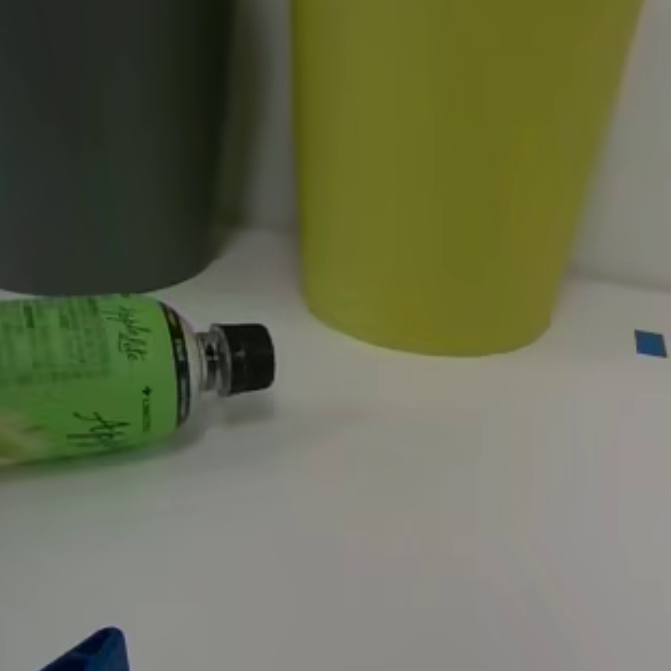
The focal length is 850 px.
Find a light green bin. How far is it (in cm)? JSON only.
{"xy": [460, 115], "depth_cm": 40.7}
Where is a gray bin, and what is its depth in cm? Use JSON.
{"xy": [80, 61], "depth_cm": 42.2}
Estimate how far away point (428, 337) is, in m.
0.477
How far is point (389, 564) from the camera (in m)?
0.318
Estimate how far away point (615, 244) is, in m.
0.618
